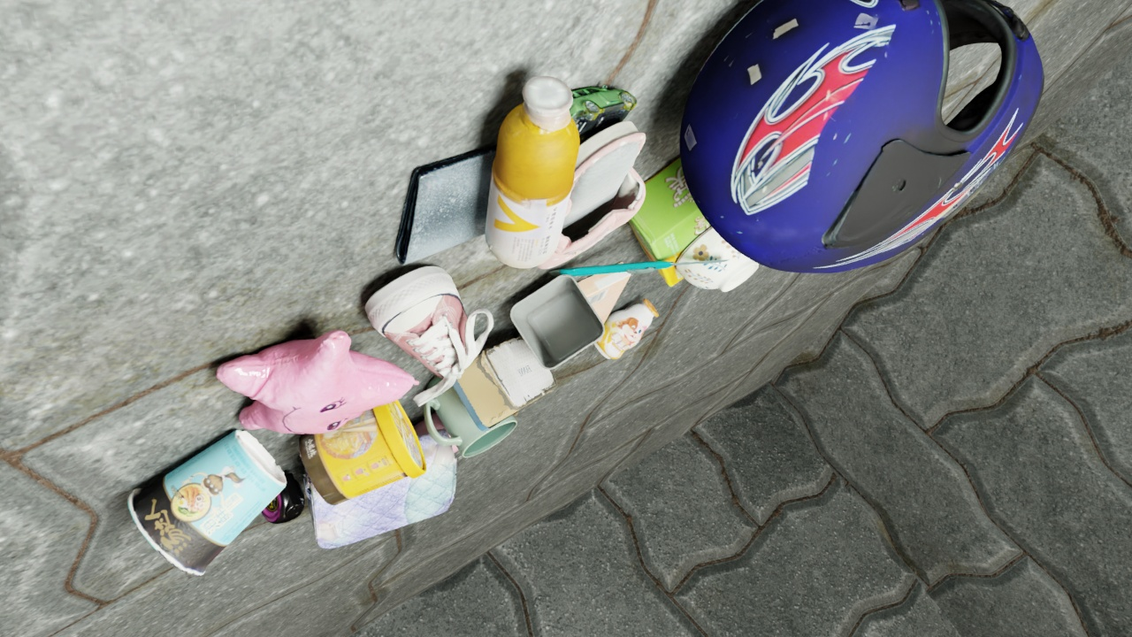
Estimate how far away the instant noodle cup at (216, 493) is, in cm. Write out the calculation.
Edges: (257, 439), (152, 547)
Real span ≈ 15.4 cm
Span in pixels = sqrt((257 - 152)^2 + (547 - 439)^2) = 151 px
Focal length ≈ 810 px
Depth = focal length * real span / span in pixels = 810 * 15.4 / 151 = 82.6 cm
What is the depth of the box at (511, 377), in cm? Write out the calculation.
Edges: (467, 406), (538, 358)
Real span ≈ 10.8 cm
Span in pixels = sqrt((538 - 467)^2 + (406 - 358)^2) = 86 px
Depth = focal length * real span / span in pixels = 810 * 10.8 / 86 = 101.7 cm
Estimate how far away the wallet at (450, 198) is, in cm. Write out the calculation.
Edges: (493, 146), (400, 263)
Real span ≈ 13.0 cm
Span in pixels = sqrt((493 - 400)^2 + (263 - 146)^2) = 149 px
Depth = focal length * real span / span in pixels = 810 * 13.0 / 149 = 70.7 cm
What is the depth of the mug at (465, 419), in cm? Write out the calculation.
Edges: (428, 402), (497, 444)
Real span ≈ 10.5 cm
Span in pixels = sqrt((497 - 428)^2 + (444 - 402)^2) = 81 px
Depth = focal length * real span / span in pixels = 810 * 10.5 / 81 = 105.0 cm
